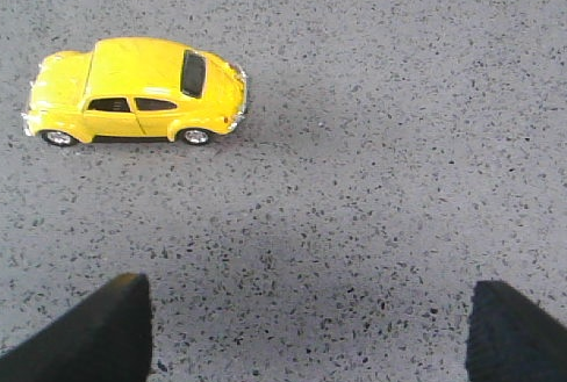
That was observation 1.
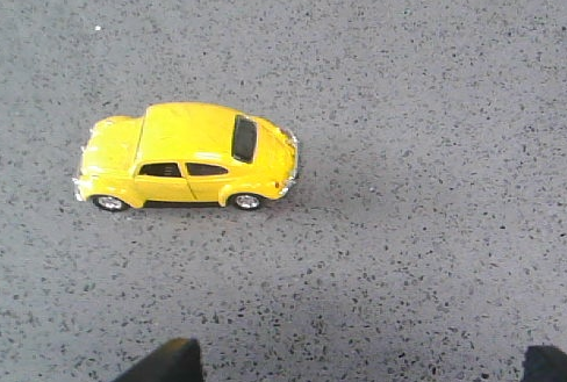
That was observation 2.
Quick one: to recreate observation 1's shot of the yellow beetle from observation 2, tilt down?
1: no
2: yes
2

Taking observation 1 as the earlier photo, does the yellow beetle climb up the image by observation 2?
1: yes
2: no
2

